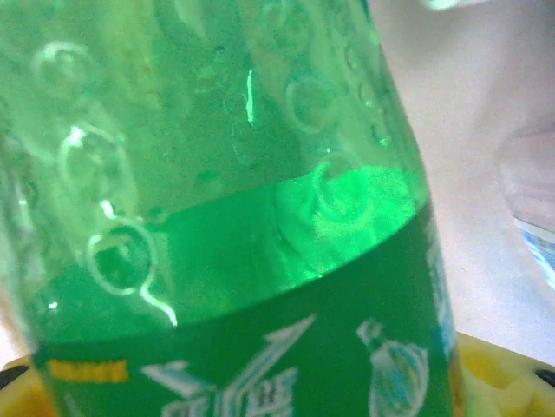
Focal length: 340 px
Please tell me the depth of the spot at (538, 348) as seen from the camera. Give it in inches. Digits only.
4.2

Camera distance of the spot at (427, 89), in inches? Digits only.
3.9

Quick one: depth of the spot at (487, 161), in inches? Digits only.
3.9

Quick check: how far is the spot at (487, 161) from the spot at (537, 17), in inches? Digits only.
1.6

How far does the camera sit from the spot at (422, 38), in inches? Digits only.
3.8

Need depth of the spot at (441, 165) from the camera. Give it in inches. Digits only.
4.0

